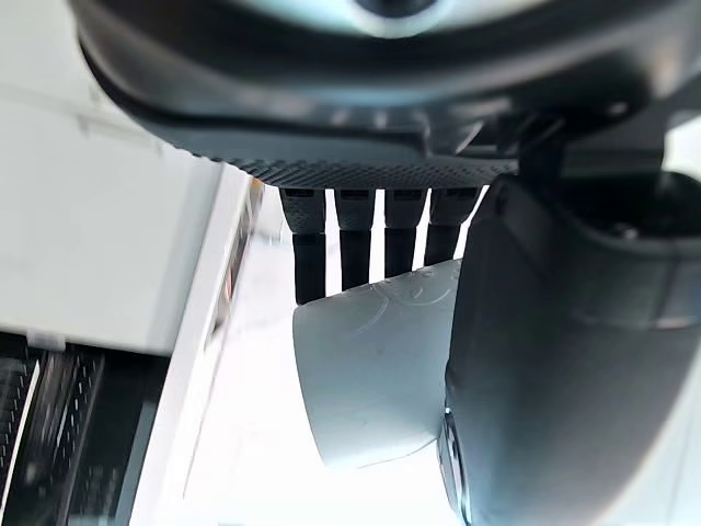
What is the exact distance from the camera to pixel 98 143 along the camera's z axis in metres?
0.564

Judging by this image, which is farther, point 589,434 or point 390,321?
point 390,321

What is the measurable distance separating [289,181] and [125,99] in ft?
0.141

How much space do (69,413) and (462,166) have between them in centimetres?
79.1

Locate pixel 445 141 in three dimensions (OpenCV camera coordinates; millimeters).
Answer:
(13, -22, 53)

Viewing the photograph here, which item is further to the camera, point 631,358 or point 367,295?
point 367,295

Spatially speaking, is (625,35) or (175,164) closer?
(625,35)

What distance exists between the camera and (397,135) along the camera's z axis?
0.052m

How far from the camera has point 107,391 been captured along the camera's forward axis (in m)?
0.588

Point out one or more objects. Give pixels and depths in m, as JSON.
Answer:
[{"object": "cup", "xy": [374, 374], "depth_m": 0.089}]

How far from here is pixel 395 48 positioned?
42 mm

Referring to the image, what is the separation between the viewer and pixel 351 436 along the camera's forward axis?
8.9 centimetres

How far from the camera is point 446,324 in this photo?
9.1 centimetres

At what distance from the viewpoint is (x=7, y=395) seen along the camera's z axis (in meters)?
0.550

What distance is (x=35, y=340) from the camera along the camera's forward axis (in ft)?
1.816

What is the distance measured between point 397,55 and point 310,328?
0.254 ft

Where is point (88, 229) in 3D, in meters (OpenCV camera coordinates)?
(-0.479, -0.083, 0.565)

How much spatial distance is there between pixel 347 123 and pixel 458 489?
7.5 centimetres
